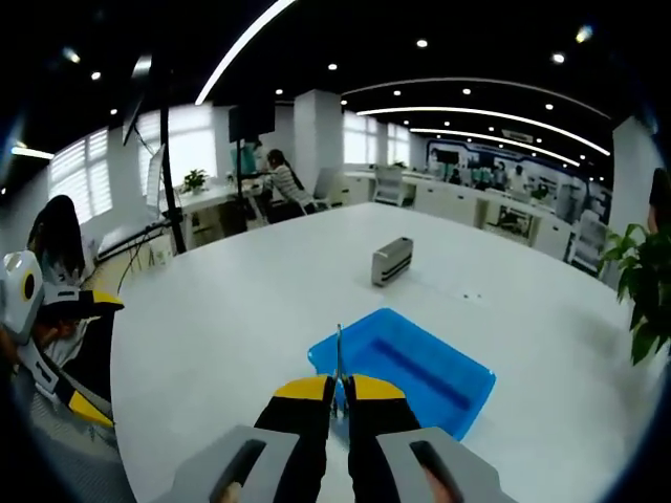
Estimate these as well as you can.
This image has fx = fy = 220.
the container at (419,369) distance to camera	236 mm
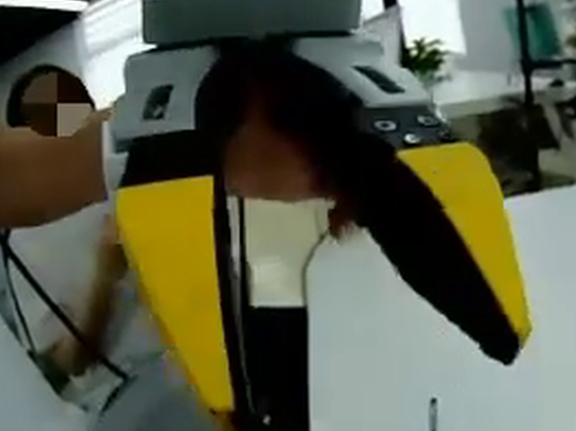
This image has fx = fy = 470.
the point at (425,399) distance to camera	366 mm
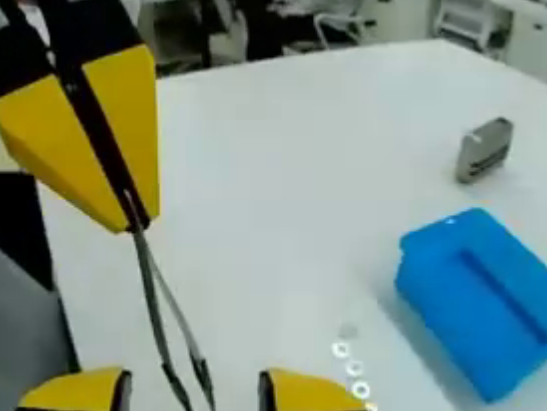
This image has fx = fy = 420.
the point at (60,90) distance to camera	97 mm
